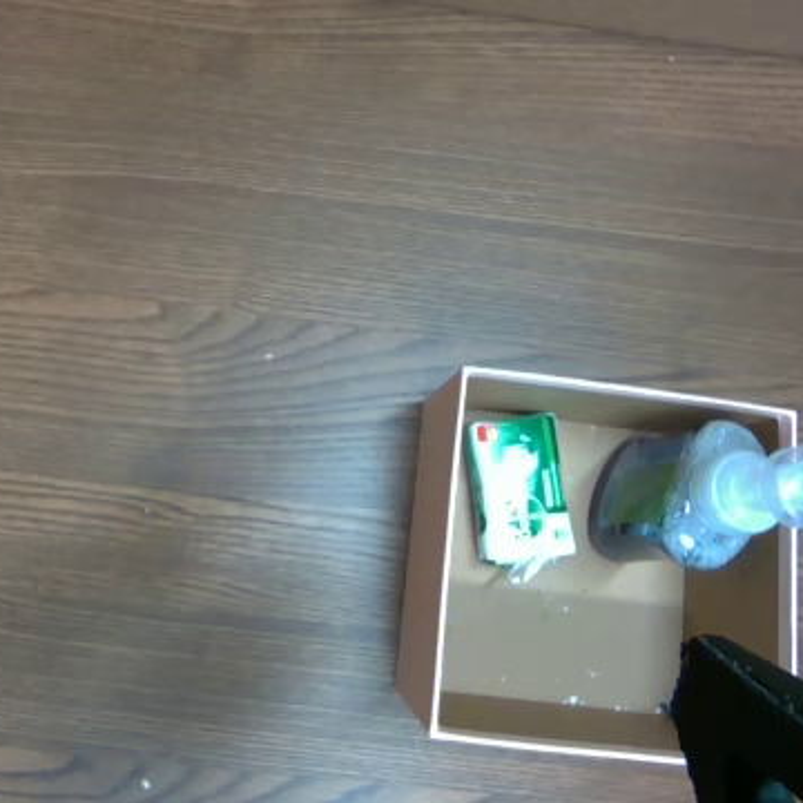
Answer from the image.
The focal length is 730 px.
Camera view: the bottle at 692,494 left or right of the gripper?
right
Robot, is the green Dettol soap pack at 514,453 under 60 cm from your finger tips?
Yes.
Would moving the gripper 60 cm in its pointing direction leave it still before the bottle at 692,494?
No.
